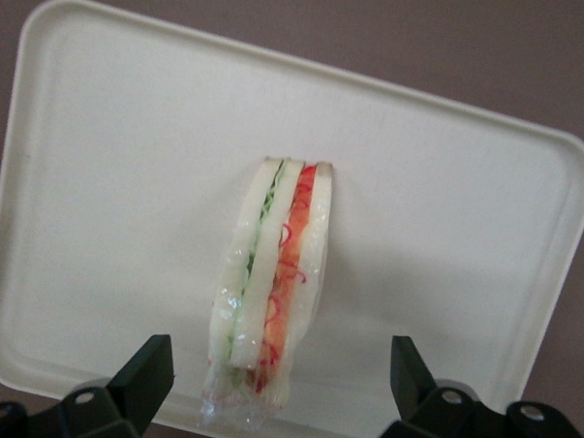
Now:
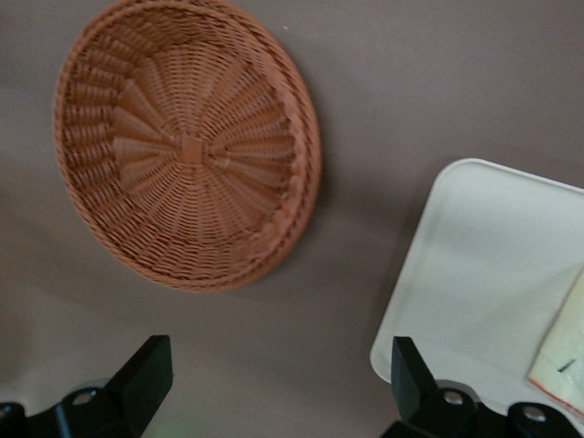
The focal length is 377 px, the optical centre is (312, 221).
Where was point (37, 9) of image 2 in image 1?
out of view
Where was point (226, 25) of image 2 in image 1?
out of view
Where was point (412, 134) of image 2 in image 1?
out of view
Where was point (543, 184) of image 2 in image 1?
[188, 43]
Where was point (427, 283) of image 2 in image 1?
[55, 214]
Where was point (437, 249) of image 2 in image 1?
[59, 156]
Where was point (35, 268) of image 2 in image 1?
out of view
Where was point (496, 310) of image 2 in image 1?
[160, 248]
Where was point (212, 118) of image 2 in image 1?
out of view
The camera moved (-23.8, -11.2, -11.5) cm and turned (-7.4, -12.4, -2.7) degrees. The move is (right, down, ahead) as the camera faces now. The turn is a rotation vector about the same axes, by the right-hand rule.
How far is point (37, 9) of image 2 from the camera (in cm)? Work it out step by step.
Match in image 1: out of view, so can't triangulate
Estimated depth ≈ 42.3 cm
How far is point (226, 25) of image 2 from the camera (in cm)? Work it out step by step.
Match in image 1: out of view, so can't triangulate
Estimated depth ≈ 32.8 cm
